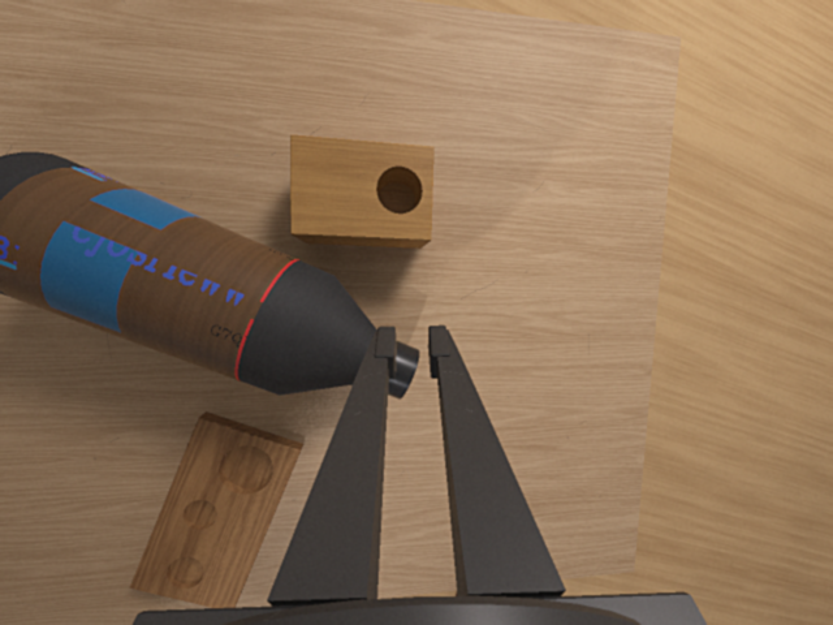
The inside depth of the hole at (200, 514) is 0.4 centimetres.
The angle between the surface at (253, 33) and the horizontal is 0 deg.
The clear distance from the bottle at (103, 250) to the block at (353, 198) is 1.0 centimetres.
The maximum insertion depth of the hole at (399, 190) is 2.8 centimetres.
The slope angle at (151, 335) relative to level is 36 deg.
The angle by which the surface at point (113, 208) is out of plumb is 46 deg.
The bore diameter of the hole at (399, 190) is 2.4 centimetres.
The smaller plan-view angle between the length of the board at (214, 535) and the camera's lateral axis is 67 deg.
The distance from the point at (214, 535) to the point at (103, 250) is 18.0 centimetres.
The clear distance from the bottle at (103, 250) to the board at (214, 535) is 4.7 centimetres.
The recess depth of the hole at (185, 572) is 0.4 centimetres.
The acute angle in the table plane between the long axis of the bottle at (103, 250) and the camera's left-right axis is 24 deg.
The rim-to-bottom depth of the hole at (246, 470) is 0.6 centimetres.
